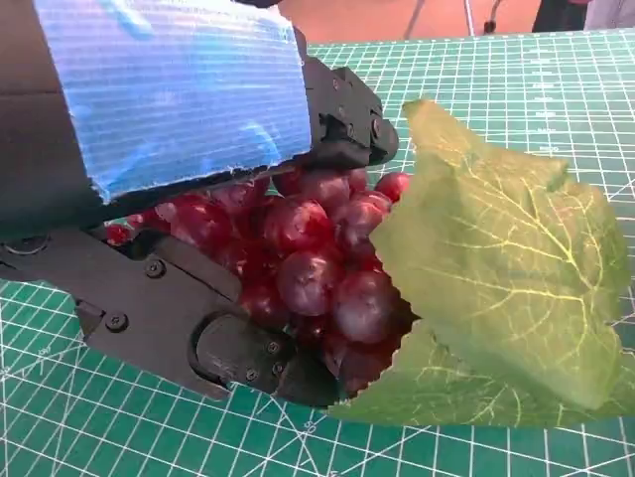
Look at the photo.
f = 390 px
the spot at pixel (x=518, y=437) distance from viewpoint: 110 millimeters
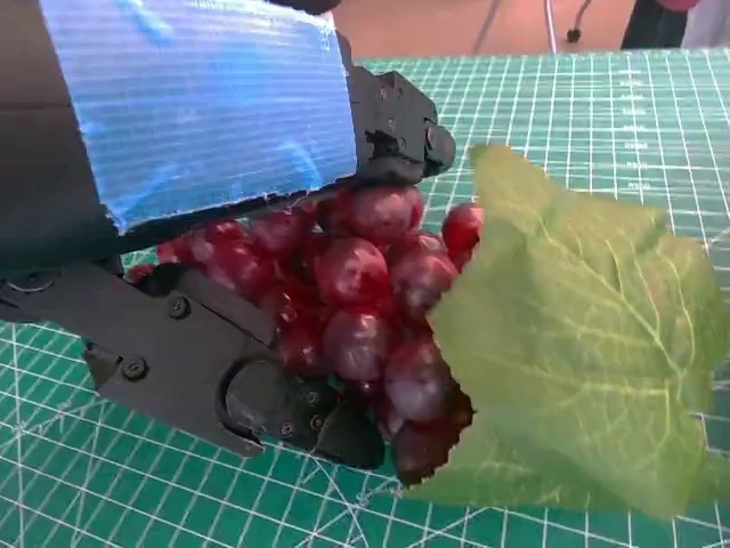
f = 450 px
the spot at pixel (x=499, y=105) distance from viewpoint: 256 millimeters
